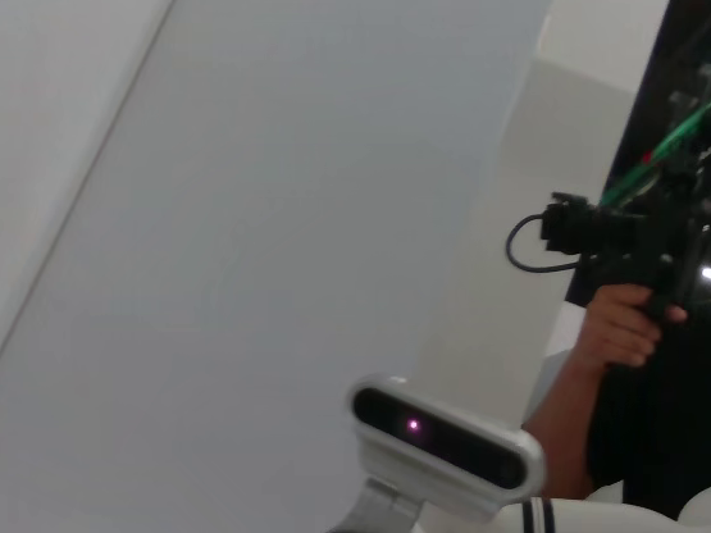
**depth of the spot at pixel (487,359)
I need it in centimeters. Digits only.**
139.5

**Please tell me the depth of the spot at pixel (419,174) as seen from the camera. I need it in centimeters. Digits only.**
75.2

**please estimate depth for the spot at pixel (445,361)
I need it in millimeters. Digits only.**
1391

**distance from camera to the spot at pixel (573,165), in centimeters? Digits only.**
144.0

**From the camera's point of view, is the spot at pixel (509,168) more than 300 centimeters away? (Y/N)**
N

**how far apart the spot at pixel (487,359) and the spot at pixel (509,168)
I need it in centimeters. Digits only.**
35.0

